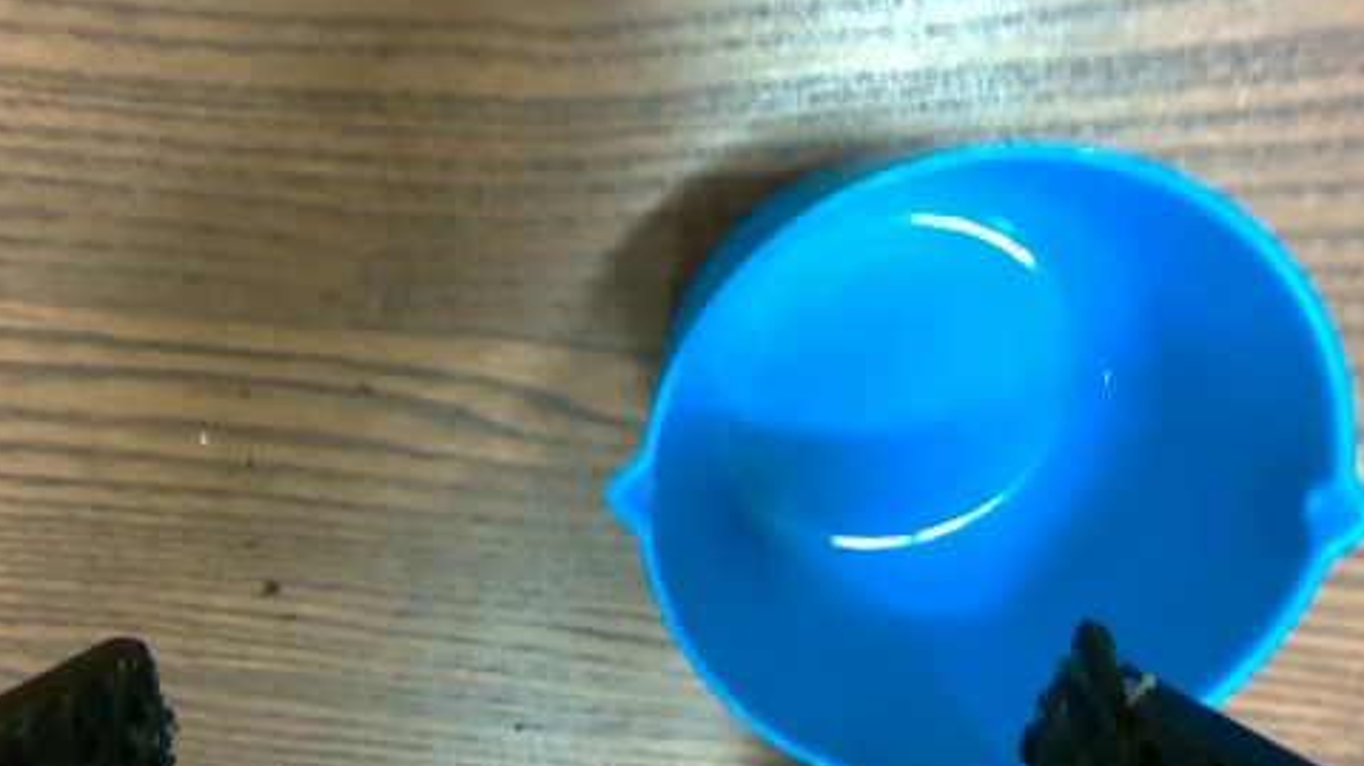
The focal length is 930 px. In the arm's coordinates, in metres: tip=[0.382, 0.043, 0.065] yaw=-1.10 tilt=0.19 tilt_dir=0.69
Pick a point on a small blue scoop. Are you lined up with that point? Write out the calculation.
Small blue scoop: at (1003, 422)
Going straight down, the gripper lands at: (631, 445)
Gap right in the image ≈ 0.064 m
Gap up in the image ≈ 0.007 m
Image right, in the arm's axes = (cos(yaw), sin(yaw)) = (cos(-1.10), sin(-1.10)) = (0.454, -0.891)
Image up, in the arm's axes = (-sin(yaw), cos(yaw)) = (0.891, 0.454)
Move = gap right * image right + gap up * image up = 0.064 * (0.454, -0.891) + 0.007 * (0.891, 0.454) = (0.035, -0.054) m
Target = tip + move = (0.382, 0.043) + (0.035, -0.054) = (0.417, -0.011) m
Length of the move = sqrt(0.035^2 + (-0.054)^2) = 0.064 m
Lined up (within 0.02 m)? 0.064 >= 0.02, so no
